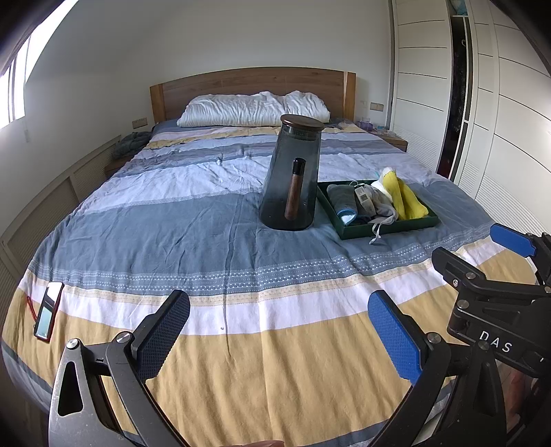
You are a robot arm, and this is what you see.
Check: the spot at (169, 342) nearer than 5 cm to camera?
no

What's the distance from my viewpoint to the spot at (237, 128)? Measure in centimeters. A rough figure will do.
~137 cm

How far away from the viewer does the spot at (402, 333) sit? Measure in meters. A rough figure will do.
~0.07 m

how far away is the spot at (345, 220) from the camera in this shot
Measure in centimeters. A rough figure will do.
~45 cm

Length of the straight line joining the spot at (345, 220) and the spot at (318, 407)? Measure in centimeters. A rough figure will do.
~37 cm

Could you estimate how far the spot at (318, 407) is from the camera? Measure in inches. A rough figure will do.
~8 in

